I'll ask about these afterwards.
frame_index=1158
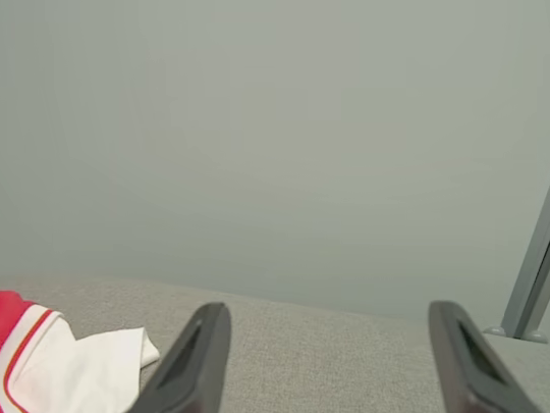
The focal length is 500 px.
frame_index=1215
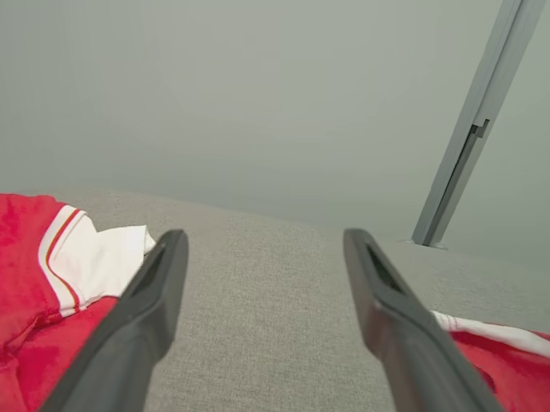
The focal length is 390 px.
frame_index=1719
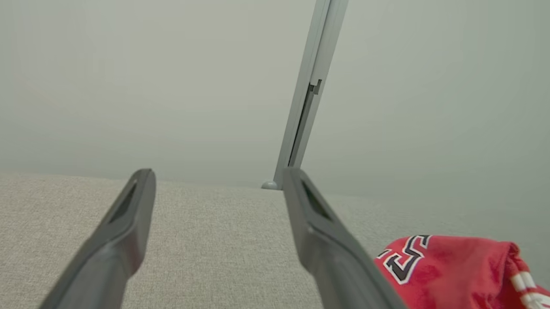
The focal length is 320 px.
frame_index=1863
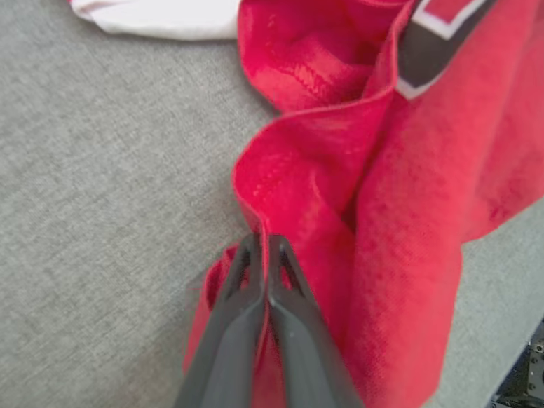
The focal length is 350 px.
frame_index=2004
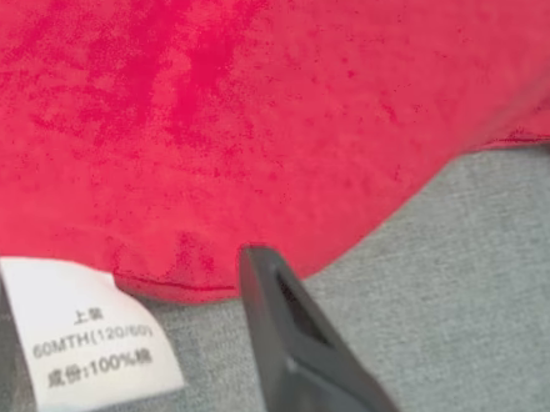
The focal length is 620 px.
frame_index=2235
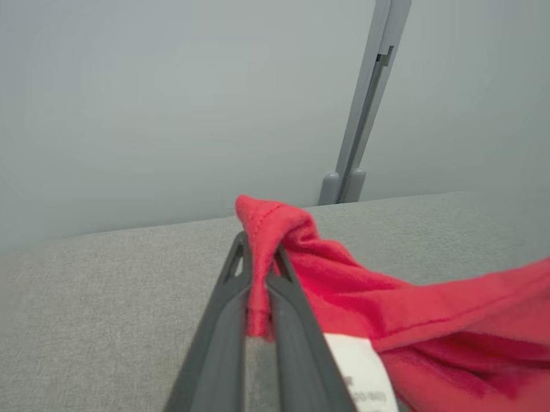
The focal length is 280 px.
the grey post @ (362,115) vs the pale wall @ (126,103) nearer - The pale wall
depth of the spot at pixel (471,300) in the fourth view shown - 143 mm
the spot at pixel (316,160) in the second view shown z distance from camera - 733 mm
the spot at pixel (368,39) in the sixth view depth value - 493 mm
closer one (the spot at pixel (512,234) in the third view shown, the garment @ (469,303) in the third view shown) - The garment @ (469,303) in the third view shown
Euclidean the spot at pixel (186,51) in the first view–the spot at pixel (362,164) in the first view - 266 mm
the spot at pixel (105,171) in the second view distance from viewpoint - 749 mm
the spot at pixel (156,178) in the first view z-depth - 725 mm
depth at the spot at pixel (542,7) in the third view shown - 796 mm
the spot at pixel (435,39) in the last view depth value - 521 mm
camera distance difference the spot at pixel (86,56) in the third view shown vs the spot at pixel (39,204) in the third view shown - 236 mm
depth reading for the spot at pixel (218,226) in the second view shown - 433 mm
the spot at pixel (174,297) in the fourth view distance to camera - 108 mm
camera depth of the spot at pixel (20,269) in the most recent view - 274 mm
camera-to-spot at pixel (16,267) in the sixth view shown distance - 276 mm
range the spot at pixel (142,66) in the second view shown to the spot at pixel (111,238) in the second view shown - 434 mm
